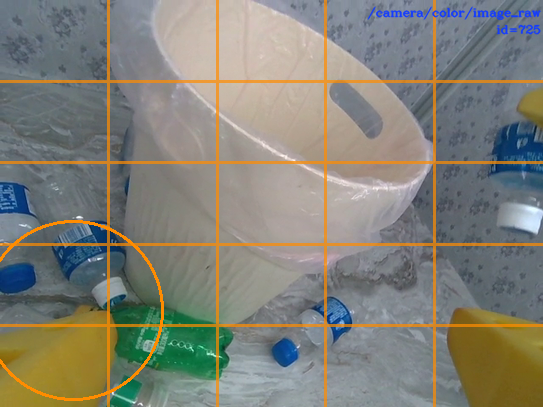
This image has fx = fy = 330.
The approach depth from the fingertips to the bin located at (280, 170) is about 116 mm.
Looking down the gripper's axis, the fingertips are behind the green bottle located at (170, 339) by 170 mm.
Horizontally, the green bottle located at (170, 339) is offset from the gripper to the left.
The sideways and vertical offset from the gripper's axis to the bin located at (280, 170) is 0 mm to the right and 5 mm up.
